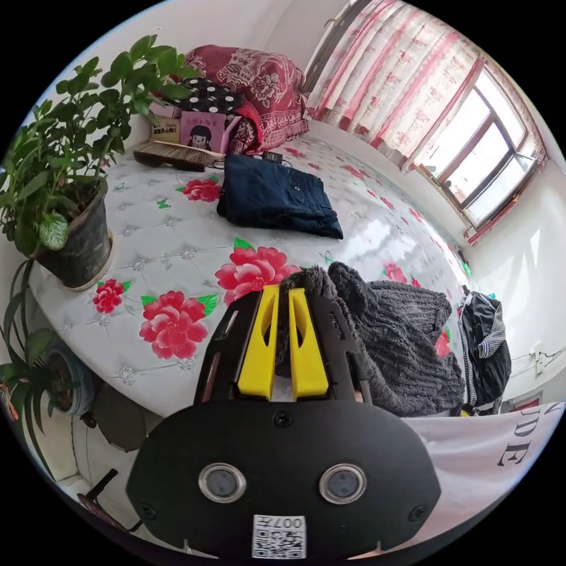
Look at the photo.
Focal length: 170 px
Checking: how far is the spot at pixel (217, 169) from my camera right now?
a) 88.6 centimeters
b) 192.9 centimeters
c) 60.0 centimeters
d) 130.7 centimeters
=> c
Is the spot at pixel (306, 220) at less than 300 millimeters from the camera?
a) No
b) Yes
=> a
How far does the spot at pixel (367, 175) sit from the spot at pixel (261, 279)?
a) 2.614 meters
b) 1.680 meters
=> b
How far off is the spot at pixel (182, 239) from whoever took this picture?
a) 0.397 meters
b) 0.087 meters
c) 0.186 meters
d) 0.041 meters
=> a
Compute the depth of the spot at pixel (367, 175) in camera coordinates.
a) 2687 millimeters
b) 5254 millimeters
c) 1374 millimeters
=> c
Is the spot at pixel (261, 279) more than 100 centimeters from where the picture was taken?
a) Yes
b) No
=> b
